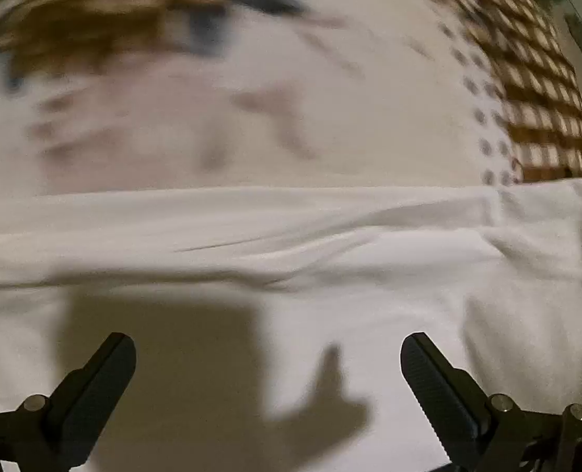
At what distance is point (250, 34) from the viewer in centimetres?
16.8

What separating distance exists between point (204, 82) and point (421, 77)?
156mm

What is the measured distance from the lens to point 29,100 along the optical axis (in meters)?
0.14

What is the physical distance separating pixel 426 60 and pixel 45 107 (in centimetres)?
27.0

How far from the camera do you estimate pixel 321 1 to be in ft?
0.59

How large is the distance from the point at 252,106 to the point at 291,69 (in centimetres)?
3.5

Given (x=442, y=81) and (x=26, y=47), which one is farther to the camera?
(x=442, y=81)

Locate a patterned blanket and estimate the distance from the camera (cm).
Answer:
[213, 85], 16.3 cm

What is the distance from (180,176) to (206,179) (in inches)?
0.55

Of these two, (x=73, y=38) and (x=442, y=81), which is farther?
(x=442, y=81)

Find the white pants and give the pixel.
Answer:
[266, 283]

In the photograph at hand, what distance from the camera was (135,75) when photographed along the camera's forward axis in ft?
0.50

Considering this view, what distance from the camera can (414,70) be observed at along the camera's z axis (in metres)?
0.20

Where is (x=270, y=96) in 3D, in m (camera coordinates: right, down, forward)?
(-0.011, -0.080, 0.171)

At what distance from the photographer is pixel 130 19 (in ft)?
0.50

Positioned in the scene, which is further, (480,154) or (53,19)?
(480,154)

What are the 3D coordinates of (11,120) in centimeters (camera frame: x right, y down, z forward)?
(-17.7, -7.6, 13.7)

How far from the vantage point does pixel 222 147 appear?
16.6 centimetres

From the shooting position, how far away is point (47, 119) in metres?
0.14
